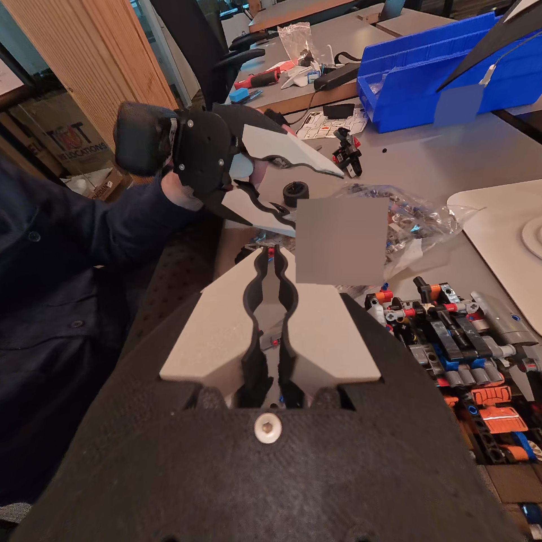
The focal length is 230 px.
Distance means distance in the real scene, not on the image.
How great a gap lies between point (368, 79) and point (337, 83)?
0.080 m

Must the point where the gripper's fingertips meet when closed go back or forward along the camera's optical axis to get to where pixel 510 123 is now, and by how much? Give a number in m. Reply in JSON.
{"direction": "forward", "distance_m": 0.251}

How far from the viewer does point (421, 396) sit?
5.9cm

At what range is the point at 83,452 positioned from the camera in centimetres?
4.9

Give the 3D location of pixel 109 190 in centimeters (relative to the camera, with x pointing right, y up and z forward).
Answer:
(-150.3, 75.3, 211.8)

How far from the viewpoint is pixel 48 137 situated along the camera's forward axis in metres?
2.168

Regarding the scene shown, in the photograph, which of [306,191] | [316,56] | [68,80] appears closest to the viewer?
[306,191]

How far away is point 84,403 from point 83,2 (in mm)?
700

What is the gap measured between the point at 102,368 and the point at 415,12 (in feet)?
5.109

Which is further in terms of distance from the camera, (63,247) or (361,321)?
(63,247)

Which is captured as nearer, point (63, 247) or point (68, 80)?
point (63, 247)

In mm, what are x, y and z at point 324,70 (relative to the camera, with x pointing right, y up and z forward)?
(150, 561, 637)

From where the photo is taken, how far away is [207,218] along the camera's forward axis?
1.292 ft

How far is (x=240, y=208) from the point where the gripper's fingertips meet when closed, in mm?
106

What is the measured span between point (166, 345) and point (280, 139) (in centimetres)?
20.1

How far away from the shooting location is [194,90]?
3989mm

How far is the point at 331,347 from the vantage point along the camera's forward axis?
0.236ft

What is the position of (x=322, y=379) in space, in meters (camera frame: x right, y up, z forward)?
(0.015, -0.031, 0.065)

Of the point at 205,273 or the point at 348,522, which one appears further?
the point at 205,273

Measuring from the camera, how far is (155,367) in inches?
2.58

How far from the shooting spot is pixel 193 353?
0.228 feet

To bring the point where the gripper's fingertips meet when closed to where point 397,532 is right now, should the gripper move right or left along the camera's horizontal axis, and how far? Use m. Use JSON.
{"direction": "right", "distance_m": 0.020}

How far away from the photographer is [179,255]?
1.133 ft

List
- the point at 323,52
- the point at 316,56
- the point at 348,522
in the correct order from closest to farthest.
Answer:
the point at 348,522
the point at 316,56
the point at 323,52

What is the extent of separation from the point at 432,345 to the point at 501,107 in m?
0.530

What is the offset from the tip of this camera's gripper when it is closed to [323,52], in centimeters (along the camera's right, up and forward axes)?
(20.3, 83.7, 73.3)

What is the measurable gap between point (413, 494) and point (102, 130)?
2.751ft
